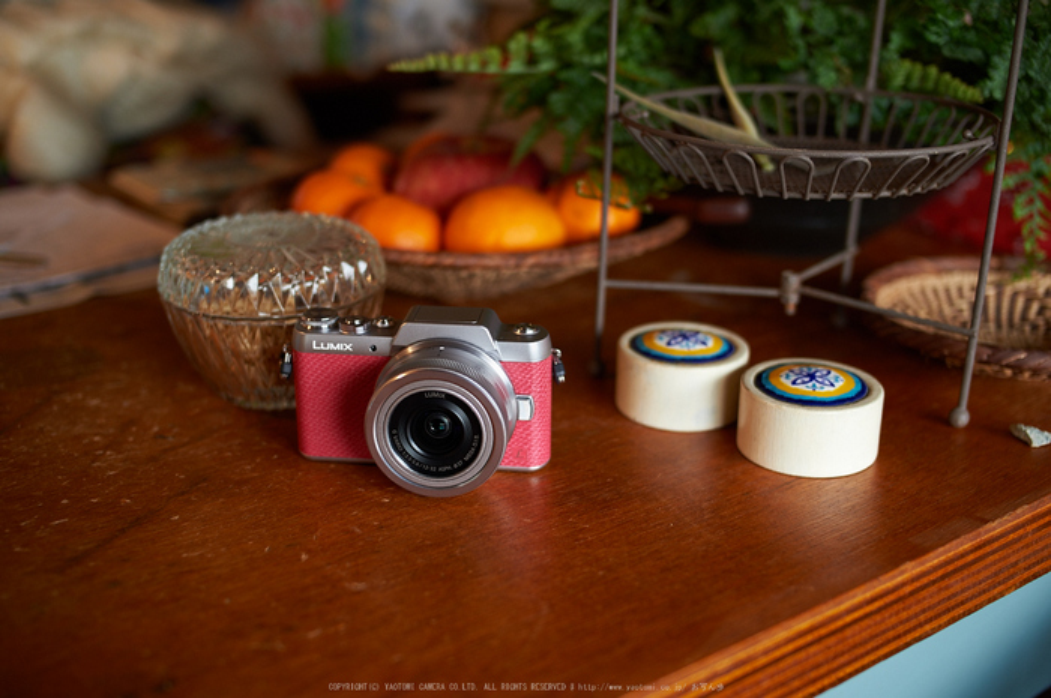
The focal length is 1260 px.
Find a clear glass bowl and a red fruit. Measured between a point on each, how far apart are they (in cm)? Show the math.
Clear glass bowl: pixel (263, 293), depth ~ 56.4 cm
Red fruit: pixel (464, 170), depth ~ 73.8 cm
Offset across the image ~ 11.4 cm
Depth offset = 73.8 - 56.4 = 17.4 cm
Straight-line distance = sqrt(offset across the image**2 + depth offset**2) = sqrt(11.4**2 + 17.4**2) = 20.8 cm
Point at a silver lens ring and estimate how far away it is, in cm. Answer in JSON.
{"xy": [446, 400], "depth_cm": 50.4}
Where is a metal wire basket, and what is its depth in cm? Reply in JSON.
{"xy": [820, 143], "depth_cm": 64.5}
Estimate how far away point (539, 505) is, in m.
0.52
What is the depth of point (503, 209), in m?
0.69
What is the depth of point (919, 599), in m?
0.48
